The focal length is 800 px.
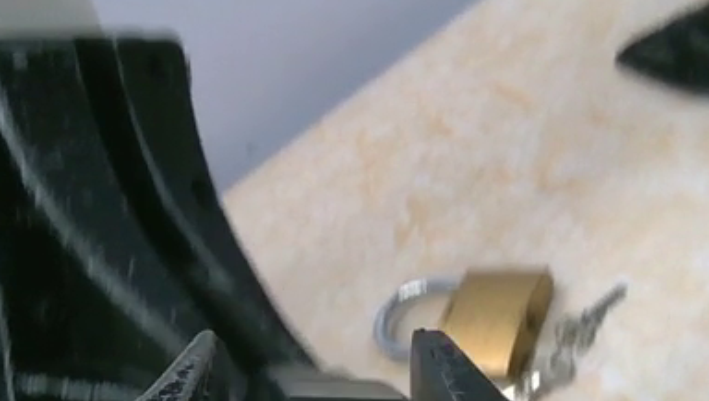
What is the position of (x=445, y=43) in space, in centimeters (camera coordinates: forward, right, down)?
(69.3, 7.8, -13.4)

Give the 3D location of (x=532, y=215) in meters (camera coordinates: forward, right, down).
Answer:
(0.473, 0.105, 0.009)

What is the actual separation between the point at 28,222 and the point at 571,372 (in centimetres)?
27.8

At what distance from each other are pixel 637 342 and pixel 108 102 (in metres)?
0.279

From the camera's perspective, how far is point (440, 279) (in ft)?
1.535

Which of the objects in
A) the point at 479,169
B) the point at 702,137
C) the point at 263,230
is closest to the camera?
the point at 702,137

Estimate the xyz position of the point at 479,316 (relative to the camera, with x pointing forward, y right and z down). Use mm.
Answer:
(410, 64, 60)

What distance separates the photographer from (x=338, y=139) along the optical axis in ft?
2.189

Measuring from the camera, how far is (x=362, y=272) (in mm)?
519

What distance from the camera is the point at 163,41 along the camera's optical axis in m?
0.198

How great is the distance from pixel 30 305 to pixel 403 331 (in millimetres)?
302

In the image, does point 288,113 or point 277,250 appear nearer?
point 277,250

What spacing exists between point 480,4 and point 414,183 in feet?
0.751

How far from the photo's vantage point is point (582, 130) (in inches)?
20.02

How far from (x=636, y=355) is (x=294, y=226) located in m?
0.299

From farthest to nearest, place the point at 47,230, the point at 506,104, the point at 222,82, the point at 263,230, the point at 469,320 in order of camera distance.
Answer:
the point at 222,82 → the point at 263,230 → the point at 506,104 → the point at 469,320 → the point at 47,230

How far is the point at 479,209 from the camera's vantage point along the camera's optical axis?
0.503 meters

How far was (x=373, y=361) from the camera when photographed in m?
0.454

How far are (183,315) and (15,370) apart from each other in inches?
1.80

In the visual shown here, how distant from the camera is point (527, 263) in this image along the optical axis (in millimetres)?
447

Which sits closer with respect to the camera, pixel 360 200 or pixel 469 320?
pixel 469 320

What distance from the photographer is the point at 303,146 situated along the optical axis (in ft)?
2.257

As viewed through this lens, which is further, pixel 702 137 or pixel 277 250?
pixel 277 250
